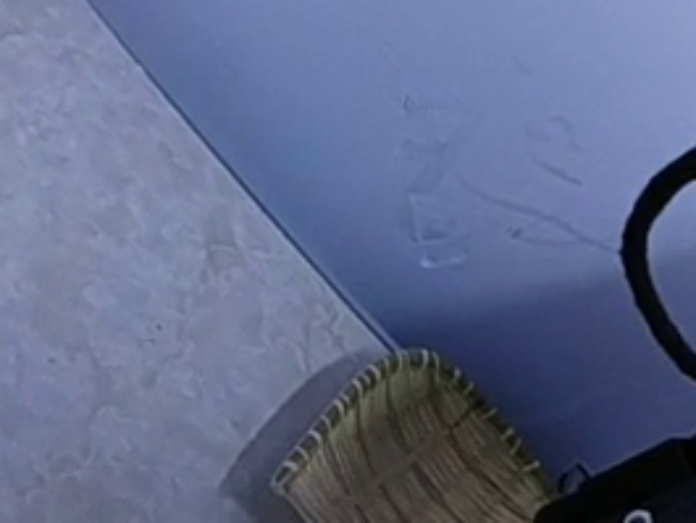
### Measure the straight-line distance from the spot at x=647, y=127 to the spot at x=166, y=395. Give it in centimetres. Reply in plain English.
The actual distance between the spot at x=647, y=127 and the spot at x=166, y=395 is close to 36.8 centimetres.

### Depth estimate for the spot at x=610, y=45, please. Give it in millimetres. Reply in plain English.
Along the camera's viewing axis, the spot at x=610, y=45 is 604 millimetres out.

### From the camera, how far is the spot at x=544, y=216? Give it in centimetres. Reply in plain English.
The z-distance from the camera to the spot at x=544, y=216 is 65.7 centimetres.

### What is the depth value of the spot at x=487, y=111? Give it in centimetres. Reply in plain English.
From the viewpoint of this photo, the spot at x=487, y=111 is 65.1 centimetres away.

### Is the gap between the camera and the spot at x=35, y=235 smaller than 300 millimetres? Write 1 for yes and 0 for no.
0

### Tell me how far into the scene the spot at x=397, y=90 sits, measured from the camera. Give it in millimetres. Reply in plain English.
The distance from the camera to the spot at x=397, y=90 is 673 millimetres.

